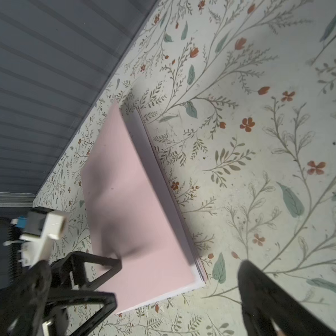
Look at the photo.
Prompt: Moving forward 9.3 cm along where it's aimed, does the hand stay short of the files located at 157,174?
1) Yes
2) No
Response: 1)

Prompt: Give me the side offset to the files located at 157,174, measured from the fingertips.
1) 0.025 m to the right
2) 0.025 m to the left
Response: 1)

